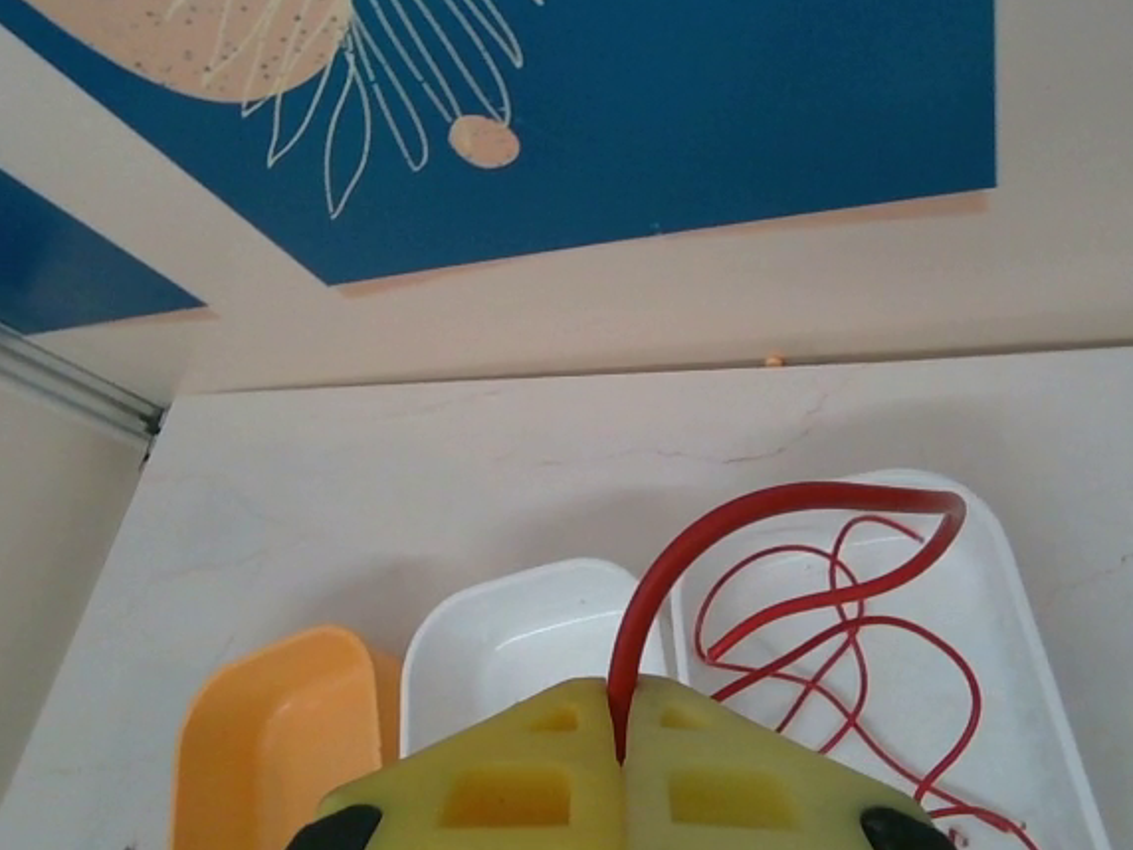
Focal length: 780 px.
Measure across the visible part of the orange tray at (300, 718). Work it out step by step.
True span ≈ 17.7 cm
Edge pixels: (171, 847), (373, 650)
Apparent span = √((373 - 171)² + (847 - 650)²) = 282 px
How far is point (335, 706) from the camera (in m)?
0.54
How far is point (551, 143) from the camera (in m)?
0.37
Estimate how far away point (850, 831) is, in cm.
6.0
